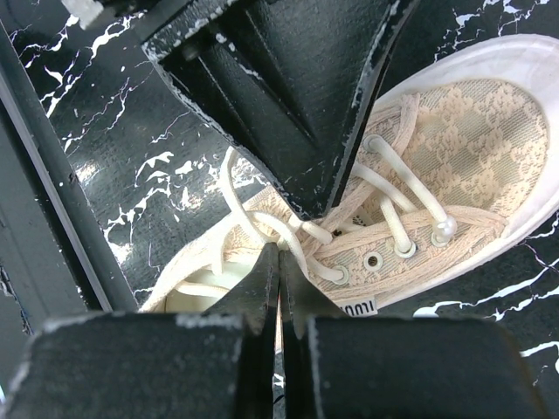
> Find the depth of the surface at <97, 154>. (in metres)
0.264
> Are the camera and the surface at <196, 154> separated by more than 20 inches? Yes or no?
no
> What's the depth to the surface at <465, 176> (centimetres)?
15.9
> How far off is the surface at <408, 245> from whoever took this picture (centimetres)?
14.4
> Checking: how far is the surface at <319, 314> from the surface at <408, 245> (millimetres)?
79
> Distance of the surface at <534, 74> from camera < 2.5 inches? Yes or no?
no
